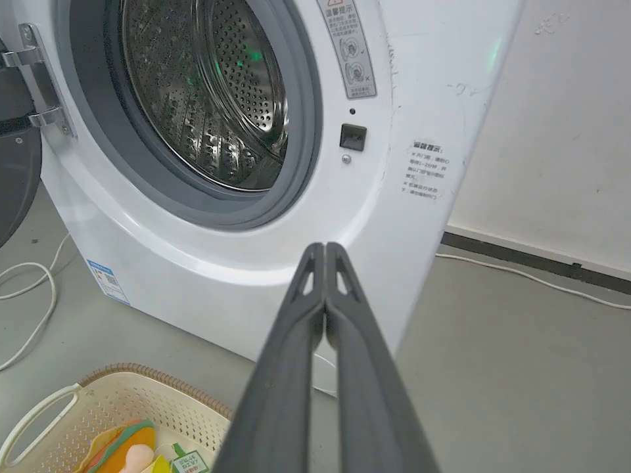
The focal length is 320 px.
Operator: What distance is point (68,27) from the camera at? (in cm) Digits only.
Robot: 33.9
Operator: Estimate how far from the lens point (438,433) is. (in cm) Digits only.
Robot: 54.1
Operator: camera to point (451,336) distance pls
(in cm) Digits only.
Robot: 68.5
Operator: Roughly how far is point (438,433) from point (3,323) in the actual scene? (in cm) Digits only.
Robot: 90.5
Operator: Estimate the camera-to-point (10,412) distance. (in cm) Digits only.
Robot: 53.9
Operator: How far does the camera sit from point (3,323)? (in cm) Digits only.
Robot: 67.3
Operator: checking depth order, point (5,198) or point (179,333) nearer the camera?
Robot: point (5,198)
